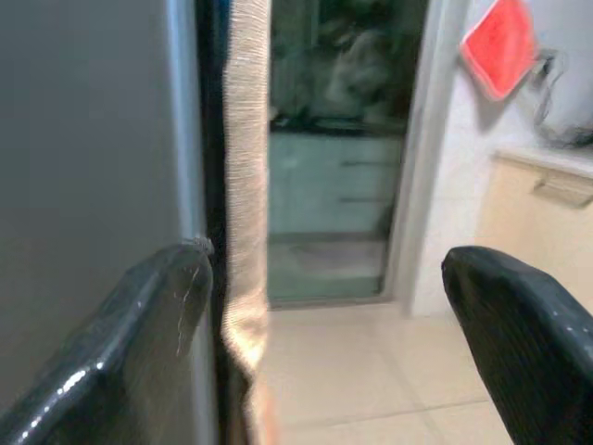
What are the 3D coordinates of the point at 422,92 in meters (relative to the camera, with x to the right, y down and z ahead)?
(0.405, -0.450, 1.260)

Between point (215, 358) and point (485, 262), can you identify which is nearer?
point (485, 262)

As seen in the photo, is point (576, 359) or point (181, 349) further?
point (181, 349)

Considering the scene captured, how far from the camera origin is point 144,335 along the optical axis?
6.4 centimetres

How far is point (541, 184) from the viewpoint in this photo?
114.8 cm

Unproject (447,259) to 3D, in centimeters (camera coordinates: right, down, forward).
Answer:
(3.9, 0.9, 10.0)

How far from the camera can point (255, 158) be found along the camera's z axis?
17.1 cm

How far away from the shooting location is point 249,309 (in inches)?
7.80

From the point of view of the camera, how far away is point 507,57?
1093 millimetres

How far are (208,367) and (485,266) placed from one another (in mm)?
164

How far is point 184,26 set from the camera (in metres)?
0.147

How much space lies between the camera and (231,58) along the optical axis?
15.3cm

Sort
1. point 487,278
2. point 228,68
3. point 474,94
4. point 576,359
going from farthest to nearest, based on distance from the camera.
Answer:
point 474,94 → point 228,68 → point 487,278 → point 576,359

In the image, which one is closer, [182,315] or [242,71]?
[182,315]

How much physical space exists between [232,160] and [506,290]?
124mm

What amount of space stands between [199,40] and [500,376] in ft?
0.496

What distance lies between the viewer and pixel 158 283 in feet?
0.236

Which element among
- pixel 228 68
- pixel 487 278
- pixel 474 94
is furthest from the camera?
pixel 474 94

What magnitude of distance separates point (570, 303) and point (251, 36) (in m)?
0.146

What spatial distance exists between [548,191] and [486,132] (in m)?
0.277

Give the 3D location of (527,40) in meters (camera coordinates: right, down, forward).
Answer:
(0.665, -0.546, 1.090)

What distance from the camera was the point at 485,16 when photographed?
1.085 metres

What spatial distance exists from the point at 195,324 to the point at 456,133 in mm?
1302
